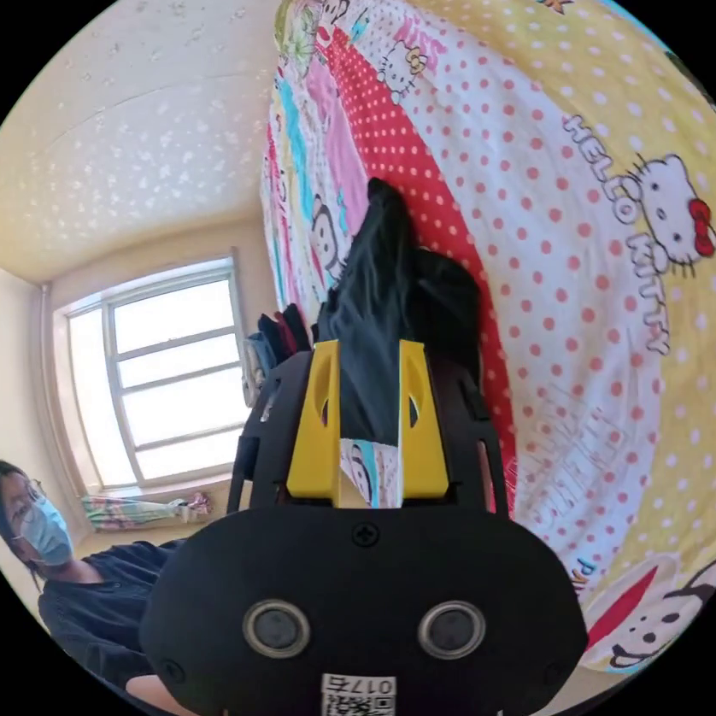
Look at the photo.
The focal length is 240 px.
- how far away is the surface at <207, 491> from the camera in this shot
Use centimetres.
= 136
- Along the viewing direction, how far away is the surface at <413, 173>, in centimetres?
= 16
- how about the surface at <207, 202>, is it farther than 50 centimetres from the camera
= Yes
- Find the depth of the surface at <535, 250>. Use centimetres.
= 10
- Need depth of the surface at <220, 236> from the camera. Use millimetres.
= 1409
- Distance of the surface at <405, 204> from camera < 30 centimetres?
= Yes
